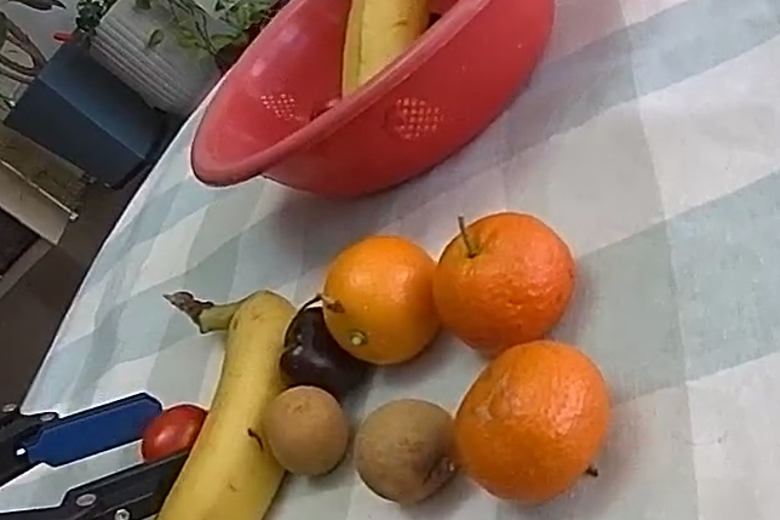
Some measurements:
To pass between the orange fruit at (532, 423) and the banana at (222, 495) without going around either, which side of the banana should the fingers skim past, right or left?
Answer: right
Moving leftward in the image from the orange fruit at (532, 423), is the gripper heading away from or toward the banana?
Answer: toward
